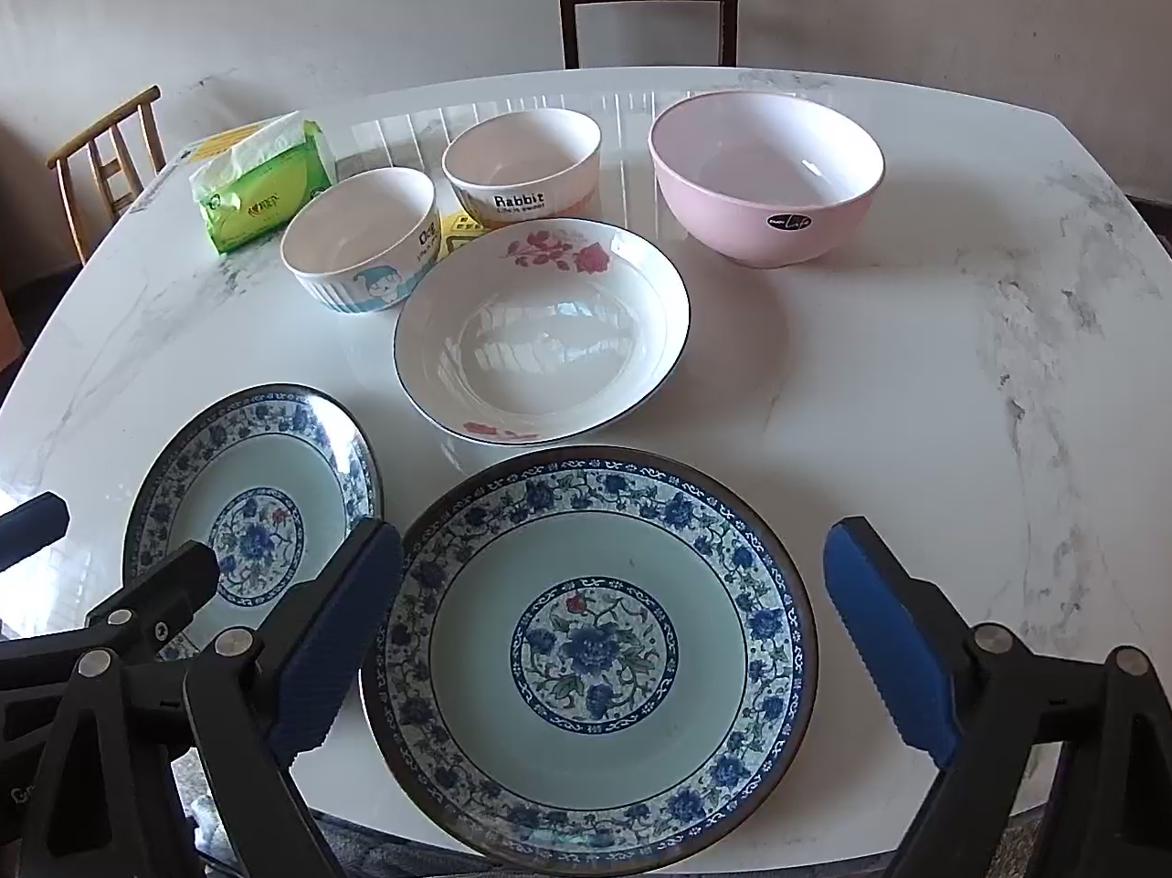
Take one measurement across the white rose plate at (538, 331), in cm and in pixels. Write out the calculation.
Actual span ~ 17.1 cm
Edge pixels: (397, 372), (684, 291)
Span in pixels = sqrt((684 - 397)**2 + (372 - 291)**2) = 298 px
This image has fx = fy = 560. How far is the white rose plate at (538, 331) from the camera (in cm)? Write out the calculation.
Distance from the camera = focal length * actual span / span in pixels = 560 * 17.1 / 298 = 32.1 cm
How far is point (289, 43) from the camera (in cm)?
99.9
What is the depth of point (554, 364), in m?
0.333
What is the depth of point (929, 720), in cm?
6.1
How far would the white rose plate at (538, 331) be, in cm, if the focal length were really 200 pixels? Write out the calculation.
Distance from the camera = focal length * actual span / span in pixels = 200 * 17.1 / 298 = 11.5 cm
